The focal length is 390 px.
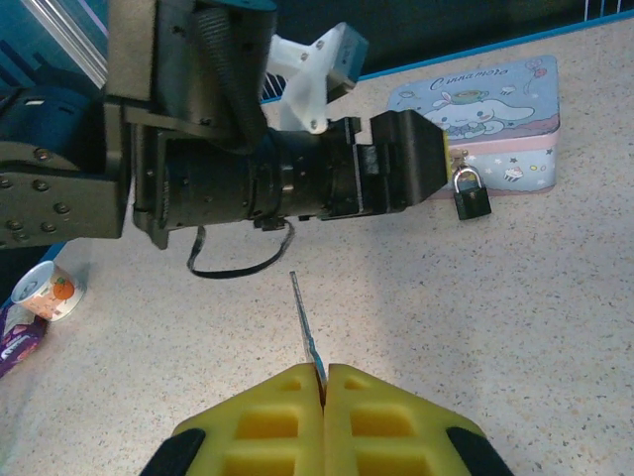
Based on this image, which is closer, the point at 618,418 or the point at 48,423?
the point at 618,418

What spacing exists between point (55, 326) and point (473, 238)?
0.607m

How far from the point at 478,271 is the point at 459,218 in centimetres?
6.6

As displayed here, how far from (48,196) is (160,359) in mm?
332

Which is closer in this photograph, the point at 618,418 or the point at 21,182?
the point at 21,182

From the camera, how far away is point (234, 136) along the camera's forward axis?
0.187 metres

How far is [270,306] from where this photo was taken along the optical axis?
0.436 meters

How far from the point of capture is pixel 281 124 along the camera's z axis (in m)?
0.277

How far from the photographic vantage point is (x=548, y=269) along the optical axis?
1.094 ft

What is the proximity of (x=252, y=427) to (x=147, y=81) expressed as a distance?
0.503 ft

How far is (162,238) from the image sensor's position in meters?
0.217

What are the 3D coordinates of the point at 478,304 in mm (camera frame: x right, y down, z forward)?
(141, 55, 339)

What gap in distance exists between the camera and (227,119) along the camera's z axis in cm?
17.9

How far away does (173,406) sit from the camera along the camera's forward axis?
404 millimetres

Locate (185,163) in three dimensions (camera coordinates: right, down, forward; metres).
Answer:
(-0.067, -0.040, 0.195)

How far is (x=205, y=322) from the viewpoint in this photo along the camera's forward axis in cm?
46.2

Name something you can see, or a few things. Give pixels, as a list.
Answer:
- thin silvery key [312, 348]
